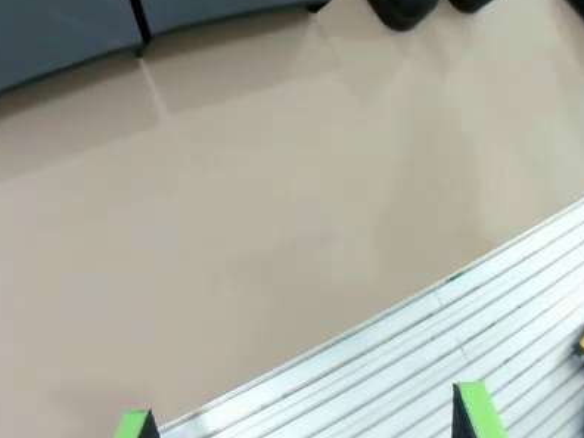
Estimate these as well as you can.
Q: Which lies at a shorter distance from the camera: the spot at <179, 372> or the spot at <564, 233>?
A: the spot at <179, 372>
Q: How much distance lies between the spot at <328, 391> and the spot at <482, 288>, point to point?
A: 286 millimetres
Q: The spot at <328, 391> — depth?
A: 656 millimetres
